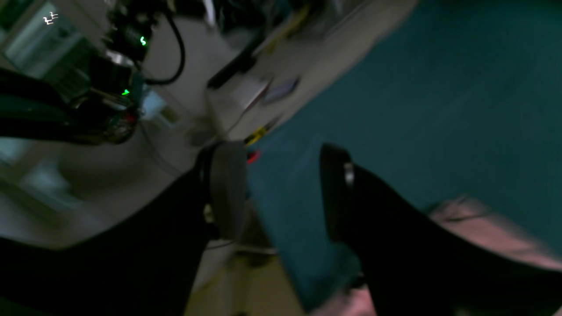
Depth of the point at (322, 15) from the viewer?
A) 48cm
B) 82cm

B

How far is the point at (399, 163) from me, looking through this camera?
A) 32cm
B) 15cm

A

How far is the pink T-shirt at (492, 228) from me, looking through this camera?
A) 48cm
B) 10cm
C) 104cm
D) 22cm

D

From where the camera sits, does the point at (464, 206) lie nearer than the point at (530, 37)?
A) No
B) Yes

B

